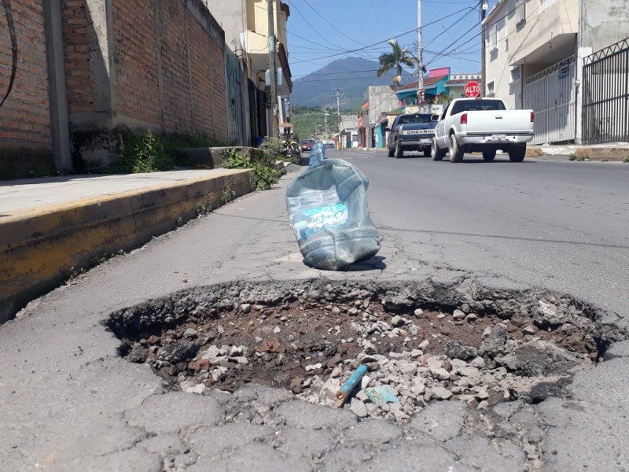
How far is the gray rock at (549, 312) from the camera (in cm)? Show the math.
Edge pixels: (532, 315), (565, 315)
Actual span ≈ 15.9 cm
Apparent span = 565 − 532 = 33 px
Focal length ≈ 560 px
Depth = focal length × actual span ÷ apparent span = 560 × 15.9 ÷ 33 = 269.8 cm
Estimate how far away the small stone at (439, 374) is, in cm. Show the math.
Edge pixels: (431, 373), (449, 374)
Actual span ≈ 7.5 cm
Apparent span = √((449 − 431)² + (374 − 373)²) = 18 px
Depth = focal length × actual span ÷ apparent span = 560 × 7.5 ÷ 18 = 233.3 cm
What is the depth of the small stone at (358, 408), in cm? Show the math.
Edge pixels: (350, 402), (367, 414)
Actual span ≈ 7.3 cm
Apparent span = √((367 − 350)² + (414 − 402)²) = 21 px
Depth = focal length × actual span ÷ apparent span = 560 × 7.3 ÷ 21 = 194.7 cm
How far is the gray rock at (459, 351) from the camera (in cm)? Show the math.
Edge pixels: (445, 348), (477, 354)
Actual span ≈ 14.6 cm
Apparent span = √((477 − 445)² + (354 − 348)²) = 33 px
Depth = focal length × actual span ÷ apparent span = 560 × 14.6 ÷ 33 = 247.8 cm
